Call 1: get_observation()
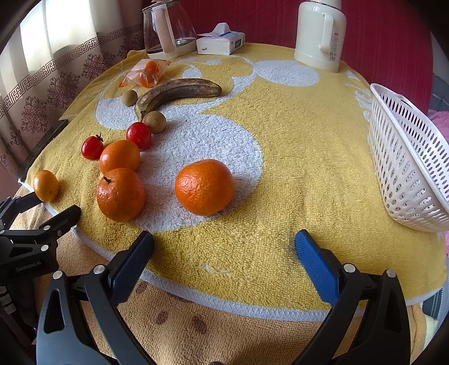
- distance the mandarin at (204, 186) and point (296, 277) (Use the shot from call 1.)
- 8.0 cm
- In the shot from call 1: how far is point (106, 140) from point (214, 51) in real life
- 33.8 cm
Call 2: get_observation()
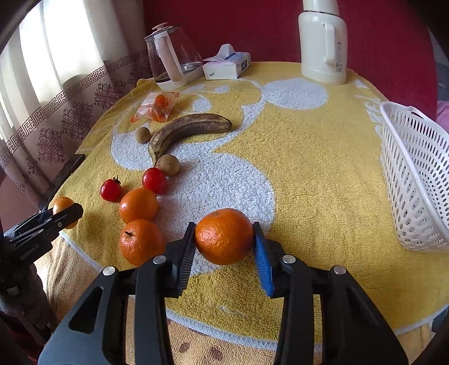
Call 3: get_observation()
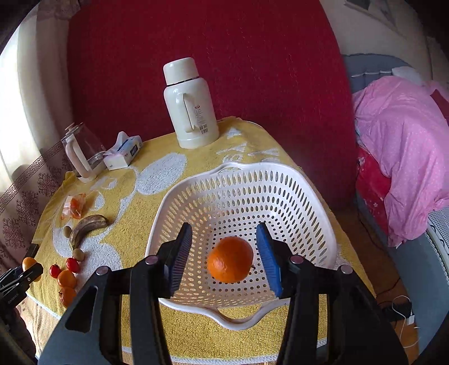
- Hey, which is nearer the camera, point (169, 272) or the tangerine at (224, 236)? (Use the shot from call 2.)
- point (169, 272)
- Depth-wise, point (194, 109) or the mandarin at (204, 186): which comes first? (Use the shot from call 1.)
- the mandarin at (204, 186)
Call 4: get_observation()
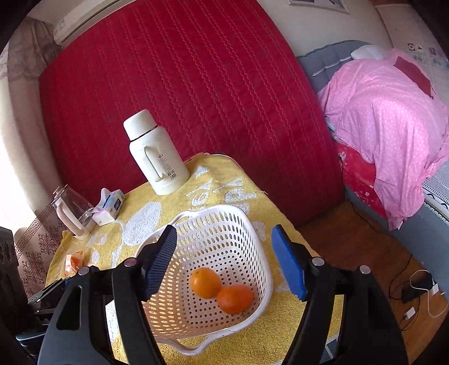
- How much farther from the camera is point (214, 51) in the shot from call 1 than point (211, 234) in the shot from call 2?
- 23.7 cm
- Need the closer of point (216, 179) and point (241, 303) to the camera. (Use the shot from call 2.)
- point (241, 303)
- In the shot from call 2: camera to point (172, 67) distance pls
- 32.7 cm
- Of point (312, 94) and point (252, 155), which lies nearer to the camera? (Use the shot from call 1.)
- point (252, 155)
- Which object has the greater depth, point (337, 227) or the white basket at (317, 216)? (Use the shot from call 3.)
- point (337, 227)
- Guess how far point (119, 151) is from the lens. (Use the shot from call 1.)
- 12.4 cm
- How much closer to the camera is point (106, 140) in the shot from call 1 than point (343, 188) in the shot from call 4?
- 80.1 cm
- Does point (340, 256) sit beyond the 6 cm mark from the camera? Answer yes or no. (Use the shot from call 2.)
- yes
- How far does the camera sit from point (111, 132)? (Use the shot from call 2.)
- 32.0 cm
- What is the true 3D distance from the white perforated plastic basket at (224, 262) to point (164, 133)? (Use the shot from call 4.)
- 37.1 cm
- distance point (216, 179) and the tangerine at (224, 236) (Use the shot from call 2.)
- 8.9 cm
